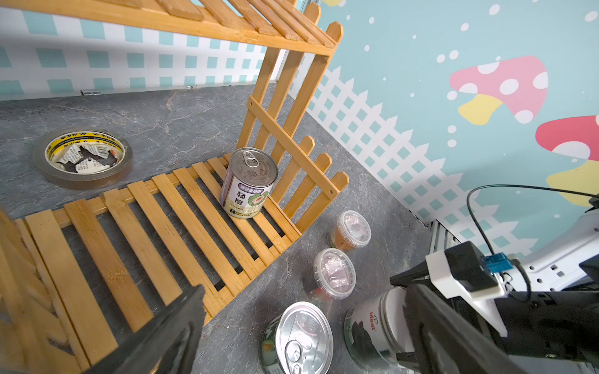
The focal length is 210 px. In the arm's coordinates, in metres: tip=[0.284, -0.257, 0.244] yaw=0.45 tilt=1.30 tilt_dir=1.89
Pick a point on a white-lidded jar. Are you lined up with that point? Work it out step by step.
White-lidded jar: at (329, 281)
Spot straight below the gripper: (219, 368)
Offset right in the picture ≈ 0.124 m
Offset up in the picture ≈ 0.092 m
Picture right, in the arm's axes = (cos(yaw), sin(yaw)) = (cos(0.45), sin(0.45)) = (0.900, 0.435)
Picture up, in the arm's axes = (-sin(yaw), cos(yaw)) = (-0.435, 0.900)
Move = offset right * picture right + offset up * picture up = 0.124 * (0.900, 0.435) + 0.092 * (-0.435, 0.900) = (0.072, 0.137) m
Target = tip + move = (0.284, -0.257) + (0.072, 0.137) = (0.356, -0.120) m
Length of the move = sqrt(0.072^2 + 0.137^2) = 0.155 m
Lined up (within 0.02 m)? 0.155 >= 0.02, so no
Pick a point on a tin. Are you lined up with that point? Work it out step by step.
Tin: at (252, 170)
Spot straight below the gripper: (219, 368)
Offset right in the picture ≈ -0.023 m (measured parallel to the ground, though from here the point appears right of the landing spot)
Offset up in the picture ≈ 0.203 m
Picture right, in the arm's axes = (cos(yaw), sin(yaw)) = (cos(0.45), sin(0.45)) = (0.900, 0.435)
Picture up, in the arm's axes = (-sin(yaw), cos(yaw)) = (-0.435, 0.900)
Move = offset right * picture right + offset up * picture up = -0.023 * (0.900, 0.435) + 0.203 * (-0.435, 0.900) = (-0.109, 0.173) m
Target = tip + move = (0.284, -0.257) + (-0.109, 0.173) = (0.175, -0.084) m
Length of the move = sqrt((-0.109)^2 + 0.173^2) = 0.204 m
Lined up (within 0.02 m)? 0.204 >= 0.02, so no
